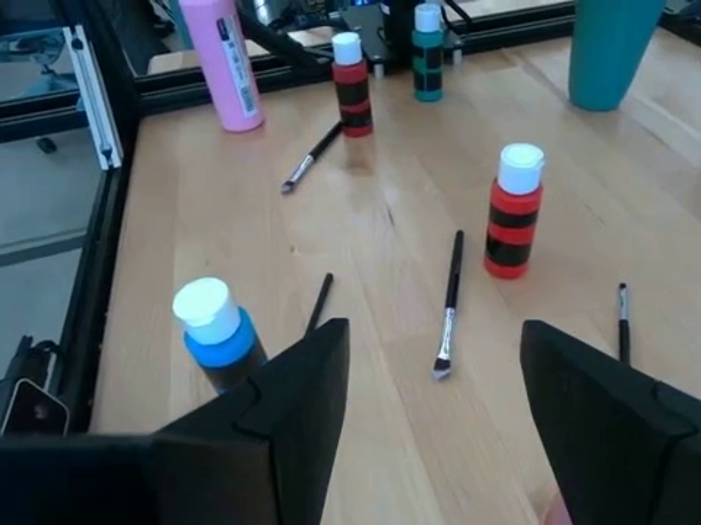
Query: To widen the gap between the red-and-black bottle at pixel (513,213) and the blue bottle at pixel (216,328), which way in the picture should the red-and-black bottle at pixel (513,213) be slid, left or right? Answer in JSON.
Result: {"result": "right"}
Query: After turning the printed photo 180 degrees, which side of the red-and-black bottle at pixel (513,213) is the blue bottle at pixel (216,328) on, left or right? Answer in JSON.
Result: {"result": "right"}
